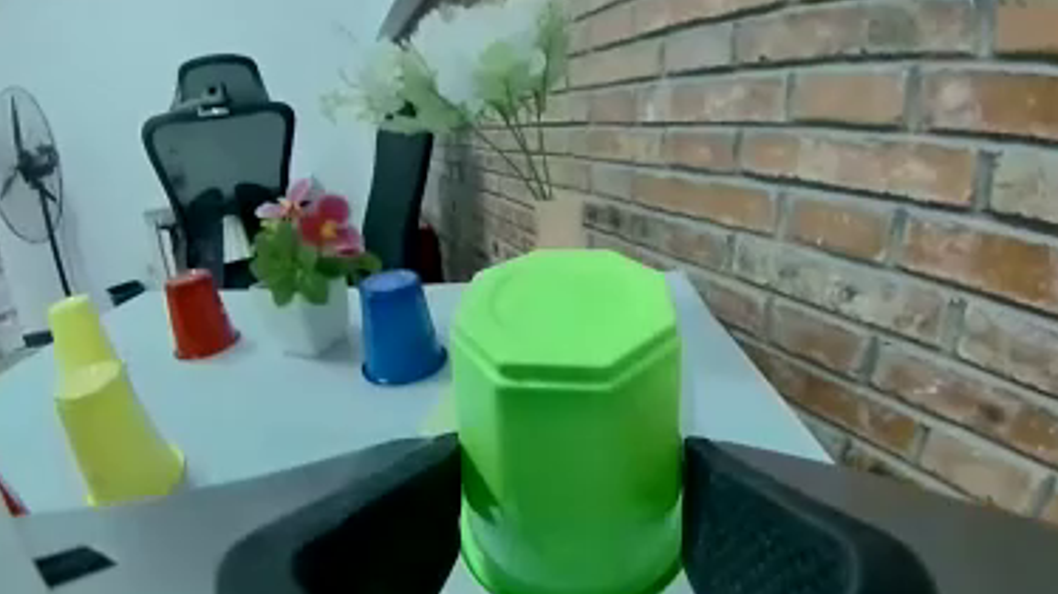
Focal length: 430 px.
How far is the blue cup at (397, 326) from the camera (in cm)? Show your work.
Physical size ≈ 5.3 cm
Opposite edges: (364, 328), (432, 325)
Size in the image = √((432 - 364)² + (328 - 325)²) = 68 px
Distance from the camera = focal length · physical size / size in the image = 430 · 5.3 / 68 = 33.5 cm
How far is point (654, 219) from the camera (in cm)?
59.2
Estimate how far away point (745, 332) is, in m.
0.475
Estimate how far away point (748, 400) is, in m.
0.276
